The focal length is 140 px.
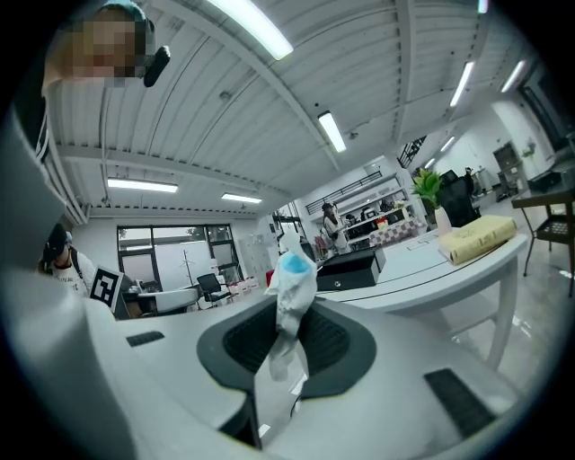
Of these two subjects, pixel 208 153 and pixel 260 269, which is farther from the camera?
pixel 260 269

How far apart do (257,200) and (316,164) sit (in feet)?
6.466

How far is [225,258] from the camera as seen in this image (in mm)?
4707

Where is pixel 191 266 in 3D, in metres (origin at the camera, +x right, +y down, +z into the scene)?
(-2.976, 1.226, 3.622)

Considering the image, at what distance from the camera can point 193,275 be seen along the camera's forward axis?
11.701 feet

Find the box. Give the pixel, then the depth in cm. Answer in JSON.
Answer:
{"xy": [351, 268], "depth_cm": 52.9}

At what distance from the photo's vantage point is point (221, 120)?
5.116ft

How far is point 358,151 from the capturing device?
11.137 feet

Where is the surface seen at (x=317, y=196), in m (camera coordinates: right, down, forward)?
(1.728, -1.760, 7.484)

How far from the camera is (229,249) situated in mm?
4959

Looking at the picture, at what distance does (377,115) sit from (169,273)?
649.9 centimetres

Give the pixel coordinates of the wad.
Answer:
(290,277)

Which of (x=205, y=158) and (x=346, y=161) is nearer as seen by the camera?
(x=205, y=158)

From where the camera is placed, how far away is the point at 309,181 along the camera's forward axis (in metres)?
4.457

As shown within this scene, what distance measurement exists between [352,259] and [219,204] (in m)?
4.419

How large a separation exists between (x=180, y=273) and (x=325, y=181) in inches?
226.34

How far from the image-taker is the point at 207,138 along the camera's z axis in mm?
1749

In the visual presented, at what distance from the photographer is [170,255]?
3.195 m

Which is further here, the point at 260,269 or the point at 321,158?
the point at 260,269
